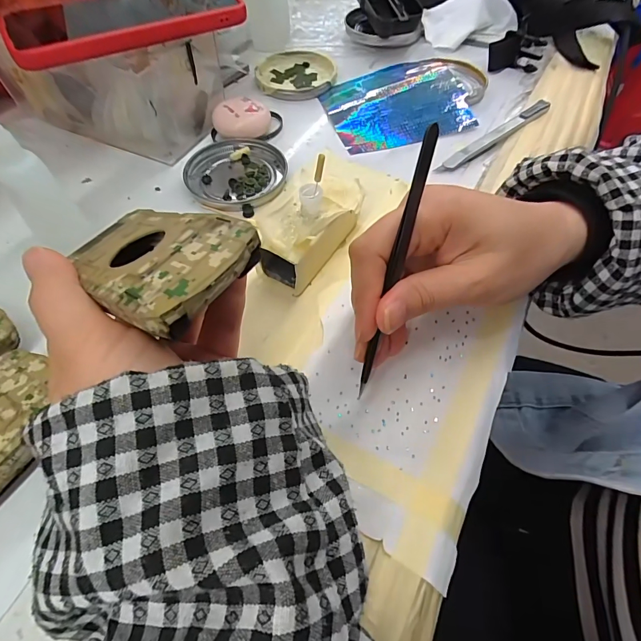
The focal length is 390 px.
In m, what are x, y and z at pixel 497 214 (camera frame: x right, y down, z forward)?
(0.082, -0.049, 0.180)

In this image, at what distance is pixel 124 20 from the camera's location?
38.7 centimetres

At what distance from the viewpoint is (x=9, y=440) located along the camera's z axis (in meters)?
0.176

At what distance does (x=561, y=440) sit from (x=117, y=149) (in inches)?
17.60

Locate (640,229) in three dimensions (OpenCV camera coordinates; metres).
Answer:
(0.163, -0.046, 0.197)

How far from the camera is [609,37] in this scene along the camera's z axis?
447mm

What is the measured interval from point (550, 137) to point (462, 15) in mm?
225

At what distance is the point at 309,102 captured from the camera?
1.244 ft

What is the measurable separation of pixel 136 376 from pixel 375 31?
45.3 centimetres

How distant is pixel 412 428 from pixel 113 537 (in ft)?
0.477

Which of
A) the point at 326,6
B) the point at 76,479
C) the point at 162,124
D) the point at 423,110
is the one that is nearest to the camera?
the point at 76,479

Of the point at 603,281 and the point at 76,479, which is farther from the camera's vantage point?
the point at 603,281

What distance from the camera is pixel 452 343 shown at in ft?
0.748

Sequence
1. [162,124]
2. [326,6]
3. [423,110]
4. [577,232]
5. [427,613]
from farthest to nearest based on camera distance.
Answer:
1. [326,6]
2. [423,110]
3. [162,124]
4. [577,232]
5. [427,613]

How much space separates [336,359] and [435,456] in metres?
0.073

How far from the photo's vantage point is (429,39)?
44.6 centimetres

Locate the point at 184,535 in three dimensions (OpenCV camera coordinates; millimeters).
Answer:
(-33, 51, 93)

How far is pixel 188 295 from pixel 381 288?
91 millimetres

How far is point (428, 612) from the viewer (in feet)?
0.536

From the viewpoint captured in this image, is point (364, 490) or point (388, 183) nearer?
point (364, 490)

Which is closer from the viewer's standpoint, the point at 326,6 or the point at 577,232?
the point at 577,232

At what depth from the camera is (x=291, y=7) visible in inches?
19.33

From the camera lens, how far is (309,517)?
0.346 feet
